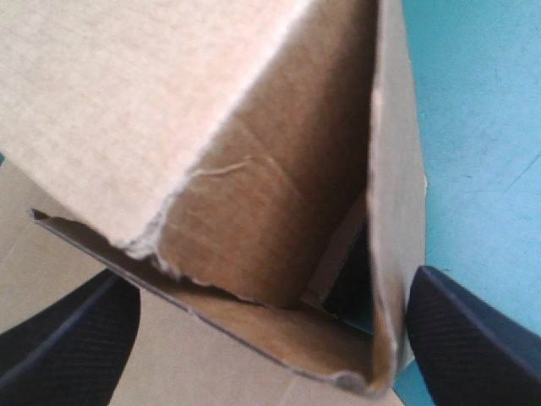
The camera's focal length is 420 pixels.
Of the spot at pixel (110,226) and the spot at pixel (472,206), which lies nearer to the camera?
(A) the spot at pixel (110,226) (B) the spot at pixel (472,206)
A
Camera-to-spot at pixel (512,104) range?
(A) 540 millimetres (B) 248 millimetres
B
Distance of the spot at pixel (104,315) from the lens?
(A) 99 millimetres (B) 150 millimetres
A
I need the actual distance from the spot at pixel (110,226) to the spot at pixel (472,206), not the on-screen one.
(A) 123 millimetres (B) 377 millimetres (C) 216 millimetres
C
